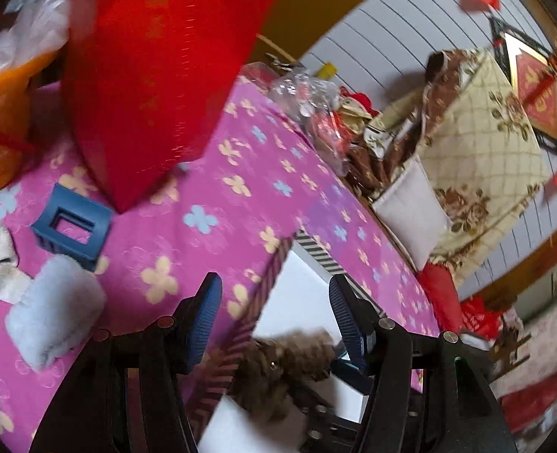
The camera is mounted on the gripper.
depth reading for pixel (397, 202): 865 millimeters
camera depth of pixel (274, 156): 455 millimeters
more remote of pixel (319, 316) and pixel (134, 289): Pixel (319, 316)
larger camera distance pixel (112, 145) or pixel (236, 116): Pixel (236, 116)
